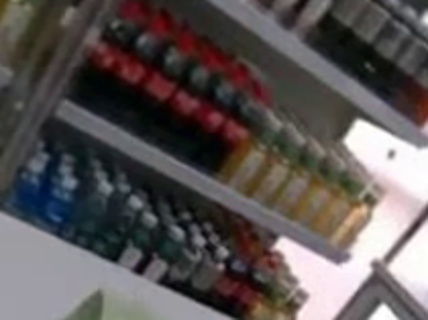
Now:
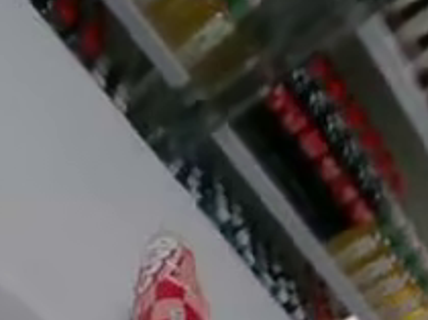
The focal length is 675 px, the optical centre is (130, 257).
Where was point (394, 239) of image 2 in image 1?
[280, 143]
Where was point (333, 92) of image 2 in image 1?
[158, 29]
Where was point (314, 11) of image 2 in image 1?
out of view
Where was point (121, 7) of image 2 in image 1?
out of view
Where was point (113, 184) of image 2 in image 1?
out of view
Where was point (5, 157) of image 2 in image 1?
out of view
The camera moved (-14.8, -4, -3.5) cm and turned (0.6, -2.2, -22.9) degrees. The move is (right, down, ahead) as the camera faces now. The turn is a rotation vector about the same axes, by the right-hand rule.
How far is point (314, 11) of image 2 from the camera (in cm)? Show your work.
In image 1: out of view, so can't triangulate
Estimated depth ≈ 121.6 cm
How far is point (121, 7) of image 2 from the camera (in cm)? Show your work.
In image 1: out of view, so can't triangulate
Estimated depth ≈ 129.2 cm
